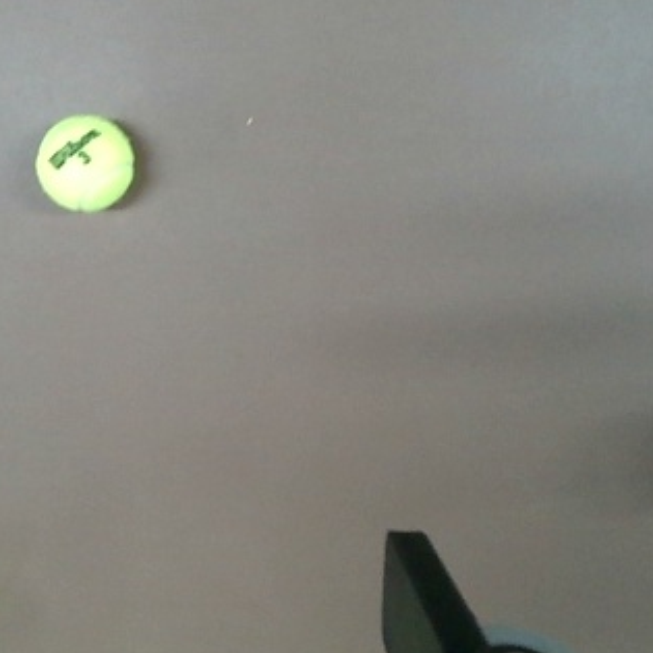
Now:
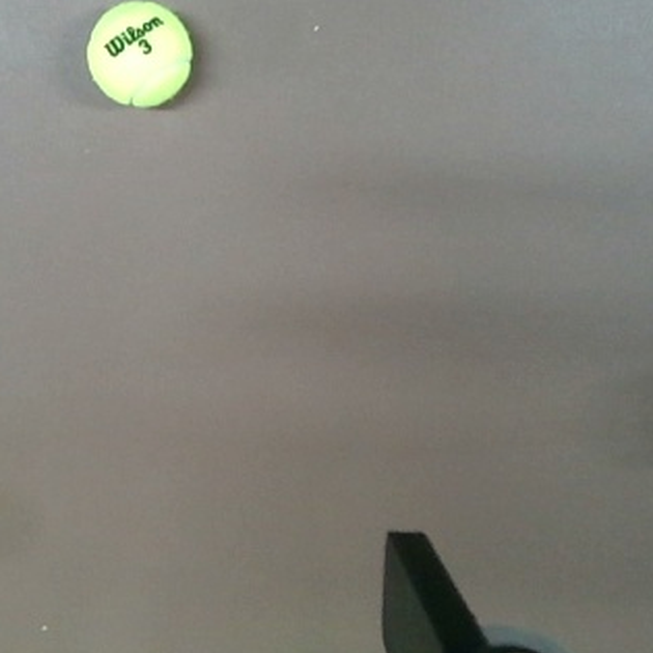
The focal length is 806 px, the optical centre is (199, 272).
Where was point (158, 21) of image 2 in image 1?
[95, 133]
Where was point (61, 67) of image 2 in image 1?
[20, 181]
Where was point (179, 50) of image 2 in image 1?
[119, 156]
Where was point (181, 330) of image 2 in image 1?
[155, 415]
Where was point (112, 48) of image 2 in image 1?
[56, 161]
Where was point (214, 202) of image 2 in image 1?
[173, 290]
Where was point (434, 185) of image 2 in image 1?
[381, 255]
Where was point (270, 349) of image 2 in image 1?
[242, 426]
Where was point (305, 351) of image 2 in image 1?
[277, 425]
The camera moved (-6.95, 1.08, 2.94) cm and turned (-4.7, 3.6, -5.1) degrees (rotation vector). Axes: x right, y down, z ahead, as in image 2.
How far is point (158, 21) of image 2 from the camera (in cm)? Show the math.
Match in image 1: (95, 133)
Lens distortion: small
Corrected for the turn = (95, 133) rotated by (4.7, -3.6, 5.1) degrees = (57, 51)
Shift in x = 57 - 158 = -101 px
Pixels from centre = 57 - 199 = -142 px
Depth = (focal length * move right - pixels from centre * move ahead) / shift = (806 * (-6.95) - (-142) * 2.94) / (-101) = (-5601.7 - (-417.48)) / (-101) = -5184.22 / (-101) = 51.3 cm
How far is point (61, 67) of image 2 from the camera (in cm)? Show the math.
Match in image 1: (20, 181)
Lens distortion: small
Corrected for the turn = (20, 181) rotated by (4.7, -3.6, 5.1) degrees = (-25, 93)
Shift in x = -25 - 61 = -86 px
Pixels from centre = -25 - 199 = -224 px
Depth = (focal length * move right - pixels from centre * move ahead) / shift = (806 * (-6.95) - (-224) * 2.94) / (-86) = (-5601.7 - (-658.56)) / (-86) = -4943.14 / (-86) = 57.5 cm
